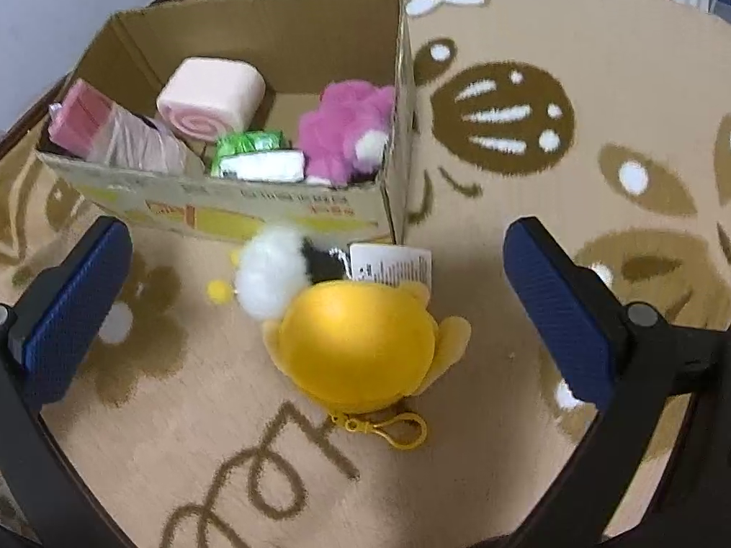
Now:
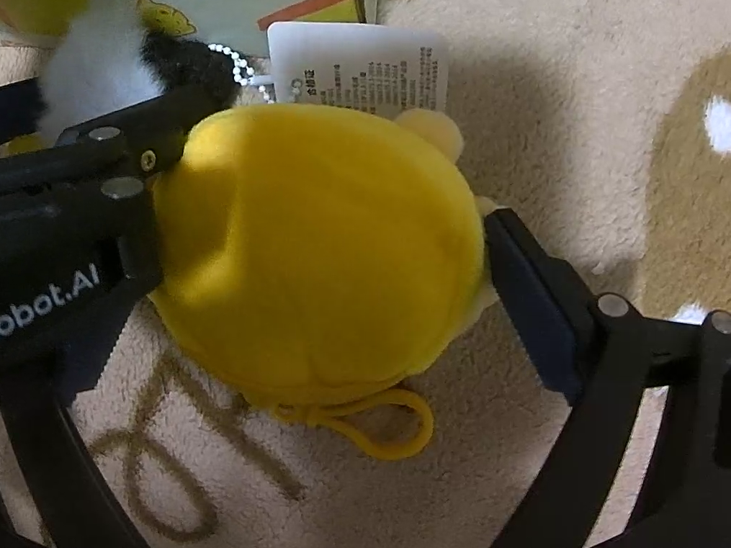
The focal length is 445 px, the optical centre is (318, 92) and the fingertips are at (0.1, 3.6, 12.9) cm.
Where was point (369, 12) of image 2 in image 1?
[397, 238]
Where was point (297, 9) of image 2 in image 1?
[365, 239]
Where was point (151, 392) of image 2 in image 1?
[275, 424]
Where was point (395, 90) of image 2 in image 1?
[408, 273]
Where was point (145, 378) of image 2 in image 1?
[272, 417]
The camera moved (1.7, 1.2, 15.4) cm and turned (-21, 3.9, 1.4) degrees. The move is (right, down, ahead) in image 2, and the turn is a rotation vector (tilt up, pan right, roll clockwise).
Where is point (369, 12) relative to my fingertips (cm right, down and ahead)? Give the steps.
In image 1: (397, 238)
Lens distortion: too large to triangulate
Estimated depth ≈ 12.4 cm
Right of the camera = (x - centre x) * depth / focal length = (369 - 318) * 12.4 / 445 = 1.4 cm
Down from the camera = (y - centre y) * depth / focal length = (12 - 92) * 12.4 / 445 = -2.2 cm
From the fingertips = (right, down, depth) - fingertips = (1.4, -2.2, 12.4) - (0.1, 3.6, 12.9) = (1.3, -5.8, -0.5) cm
Is that point where the fingertips would close? no
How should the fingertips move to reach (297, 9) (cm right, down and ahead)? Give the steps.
In image 1: (365, 239)
Lens distortion: too large to triangulate
Estimated depth ≈ 11.5 cm
Right of the camera = (x - centre x) * depth / focal length = (297 - 318) * 11.5 / 445 = -0.5 cm
Down from the camera = (y - centre y) * depth / focal length = (9 - 92) * 11.5 / 445 = -2.1 cm
From the fingertips = (right, down, depth) - fingertips = (-0.5, -2.1, 11.5) - (0.1, 3.6, 12.9) = (-0.6, -5.7, -1.4) cm
Is that point where the fingertips would close? no
